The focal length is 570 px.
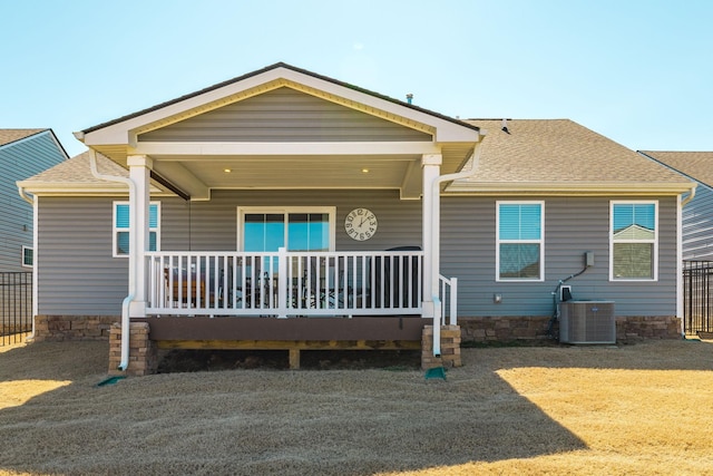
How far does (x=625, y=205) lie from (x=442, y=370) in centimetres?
531

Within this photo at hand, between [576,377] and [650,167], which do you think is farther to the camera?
[650,167]

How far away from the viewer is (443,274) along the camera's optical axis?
992cm

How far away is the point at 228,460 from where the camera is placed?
3.82 metres

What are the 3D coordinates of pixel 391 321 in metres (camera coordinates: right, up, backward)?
(0.43, -1.03, -7.06)

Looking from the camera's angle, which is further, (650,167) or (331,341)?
(650,167)

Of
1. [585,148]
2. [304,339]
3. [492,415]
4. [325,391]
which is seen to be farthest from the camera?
[585,148]

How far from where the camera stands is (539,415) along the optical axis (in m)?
4.97

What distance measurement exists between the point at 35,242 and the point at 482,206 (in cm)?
793

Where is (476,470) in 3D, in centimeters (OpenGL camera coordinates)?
(76, -148, -364)

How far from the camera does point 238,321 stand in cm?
712

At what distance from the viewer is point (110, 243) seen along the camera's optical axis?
1009cm

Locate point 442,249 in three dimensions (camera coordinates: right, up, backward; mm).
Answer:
(1501, -194, -9945)

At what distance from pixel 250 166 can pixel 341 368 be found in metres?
3.19

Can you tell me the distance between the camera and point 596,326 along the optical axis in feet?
29.7

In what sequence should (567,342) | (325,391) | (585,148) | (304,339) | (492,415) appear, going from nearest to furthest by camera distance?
1. (492,415)
2. (325,391)
3. (304,339)
4. (567,342)
5. (585,148)

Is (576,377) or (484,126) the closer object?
(576,377)

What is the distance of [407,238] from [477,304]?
1.67 meters

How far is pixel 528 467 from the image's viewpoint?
3.69 meters

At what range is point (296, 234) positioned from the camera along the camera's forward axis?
1007 cm

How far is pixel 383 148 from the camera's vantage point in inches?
282

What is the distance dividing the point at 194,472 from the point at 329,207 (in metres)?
6.74

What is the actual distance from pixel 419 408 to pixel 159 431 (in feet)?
7.32
